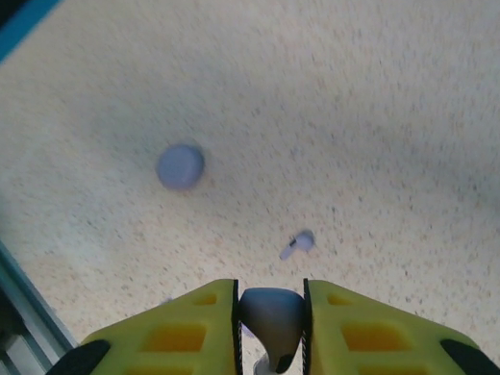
Quick one: is the round disc under 90 millimetres wide? -> yes
depth of the greyish-lavender earbud
I need it in mm. -> ~82 millimetres
Now find how far the round disc @ x=181, y=167 is from the greyish-lavender earbud @ x=272, y=315. I need it in mm. -> ~320 millimetres
